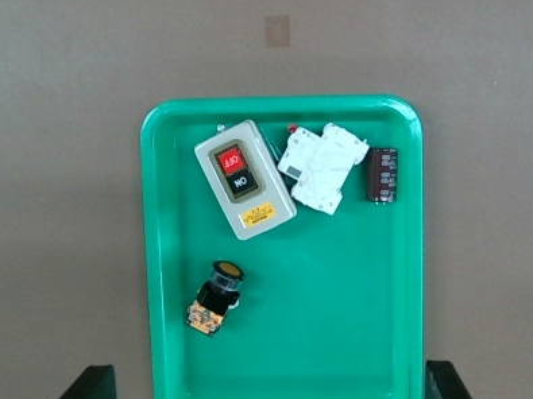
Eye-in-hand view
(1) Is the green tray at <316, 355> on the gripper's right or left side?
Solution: right
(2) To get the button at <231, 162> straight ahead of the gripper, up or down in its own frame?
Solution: up
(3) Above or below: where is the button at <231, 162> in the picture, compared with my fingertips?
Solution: above
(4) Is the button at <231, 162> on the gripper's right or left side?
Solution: left
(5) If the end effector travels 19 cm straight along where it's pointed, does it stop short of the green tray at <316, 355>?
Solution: yes
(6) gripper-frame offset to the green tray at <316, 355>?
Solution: right by 2.0 cm / down by 15.2 cm / forward by 35.5 cm
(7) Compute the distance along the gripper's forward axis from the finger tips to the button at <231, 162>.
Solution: 30.3 cm
